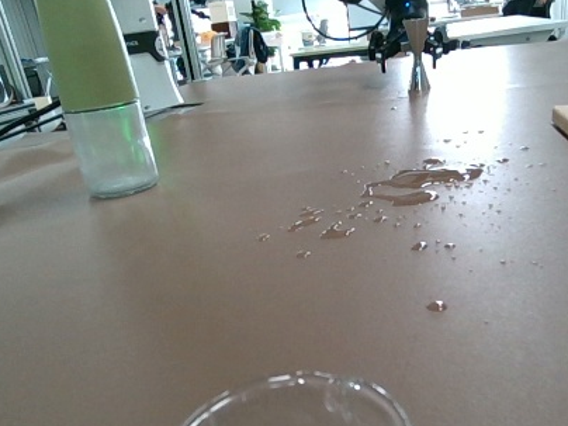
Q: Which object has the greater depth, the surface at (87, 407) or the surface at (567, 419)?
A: surface at (87, 407)
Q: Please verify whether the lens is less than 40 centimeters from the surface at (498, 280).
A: Yes.
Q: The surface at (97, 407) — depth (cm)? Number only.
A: 22.5
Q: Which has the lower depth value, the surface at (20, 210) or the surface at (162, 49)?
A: surface at (20, 210)
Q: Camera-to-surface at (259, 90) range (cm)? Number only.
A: 125.1
